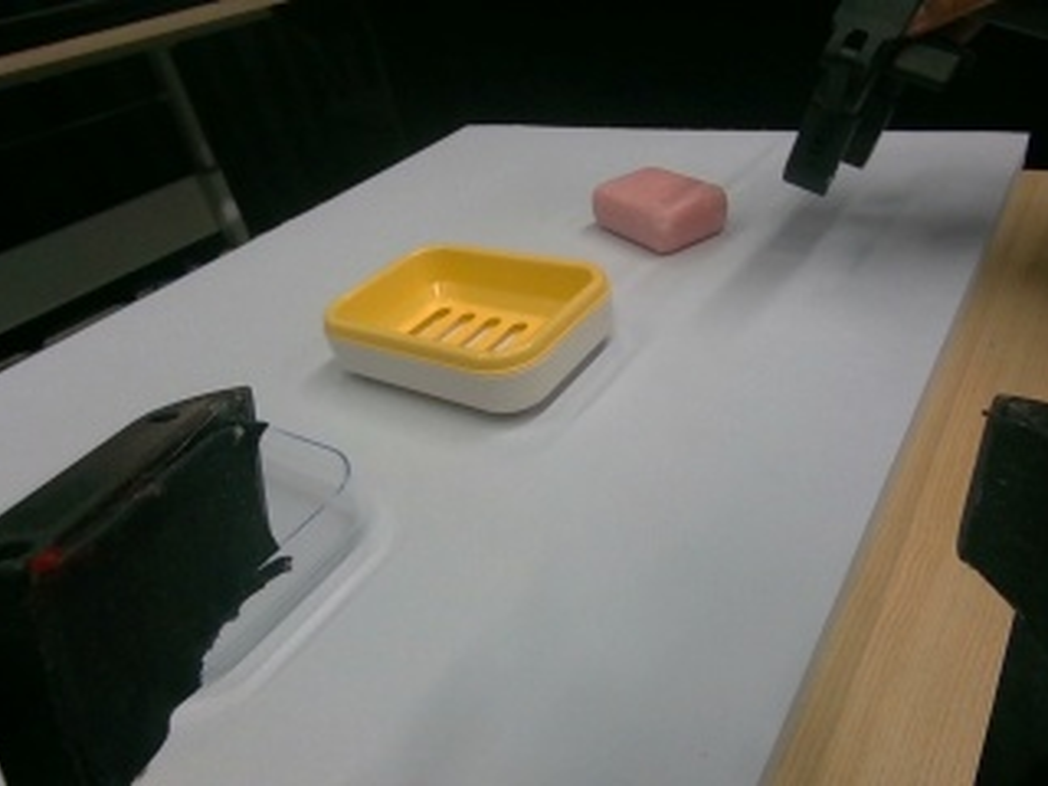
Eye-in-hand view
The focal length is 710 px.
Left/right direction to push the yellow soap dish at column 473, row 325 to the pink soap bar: right.
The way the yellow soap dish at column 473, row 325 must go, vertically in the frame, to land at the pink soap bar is up.
